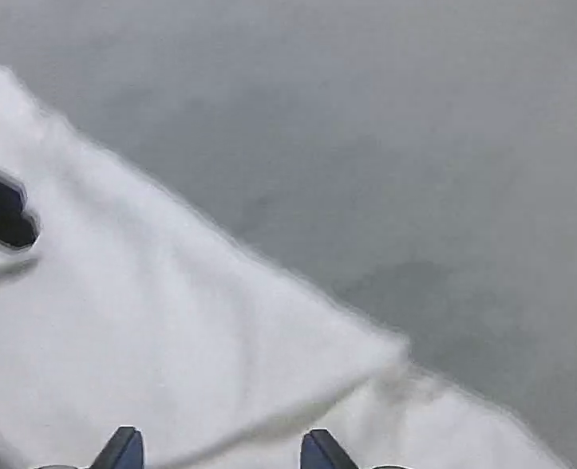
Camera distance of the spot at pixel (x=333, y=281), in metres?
0.25

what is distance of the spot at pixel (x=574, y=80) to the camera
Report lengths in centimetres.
52

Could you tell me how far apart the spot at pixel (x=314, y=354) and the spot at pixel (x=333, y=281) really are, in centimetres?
4

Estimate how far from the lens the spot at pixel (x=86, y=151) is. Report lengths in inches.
12

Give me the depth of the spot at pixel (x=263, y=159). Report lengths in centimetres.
32

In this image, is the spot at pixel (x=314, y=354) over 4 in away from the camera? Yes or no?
Yes

